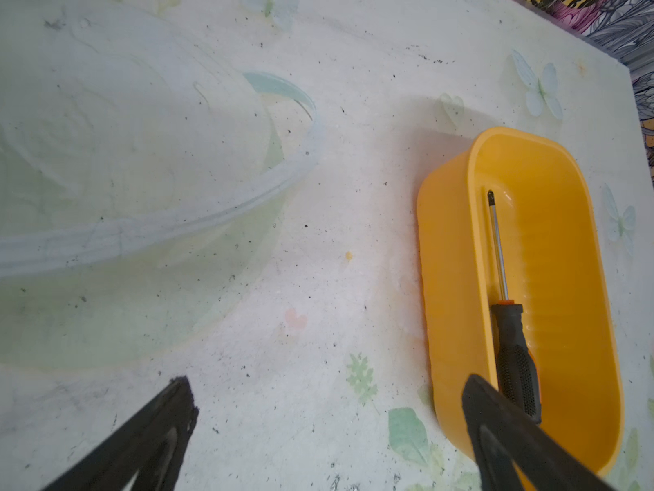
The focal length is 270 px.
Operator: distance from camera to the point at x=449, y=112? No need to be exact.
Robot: The z-distance from the camera to the point at x=449, y=112 is 28 centimetres.
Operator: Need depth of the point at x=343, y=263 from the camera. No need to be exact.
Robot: Judging by eye, the point at x=343, y=263 is 21 centimetres from the camera.
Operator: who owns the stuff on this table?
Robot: can't tell from the photo
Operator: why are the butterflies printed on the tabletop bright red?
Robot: they aren't bright red, the printed butterflies are a pale blue-green.
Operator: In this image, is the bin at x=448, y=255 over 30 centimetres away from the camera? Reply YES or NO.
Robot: NO
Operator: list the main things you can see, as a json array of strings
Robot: ["yellow bin", "screwdriver", "clear plastic object with a curved rim", "patterned tabletop", "two black gripper fingers"]
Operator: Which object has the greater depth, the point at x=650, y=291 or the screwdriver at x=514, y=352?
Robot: For the point at x=650, y=291 versus the screwdriver at x=514, y=352, the deeper object is the point at x=650, y=291.
